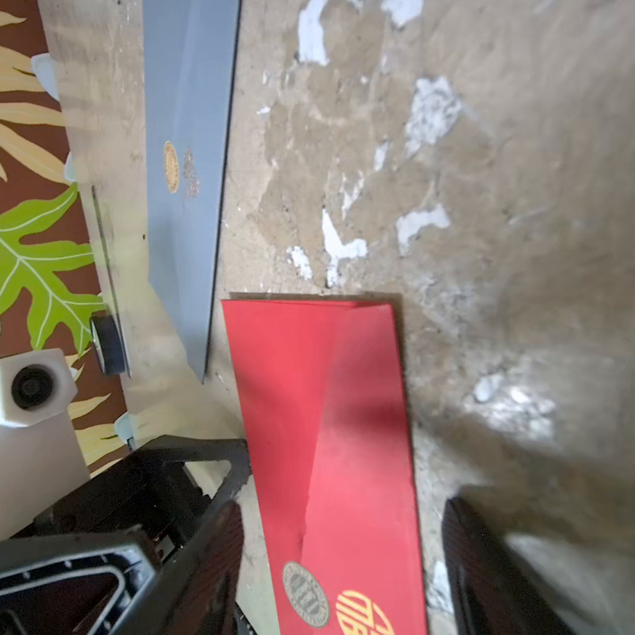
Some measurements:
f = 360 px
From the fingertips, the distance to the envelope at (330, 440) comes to 34mm.
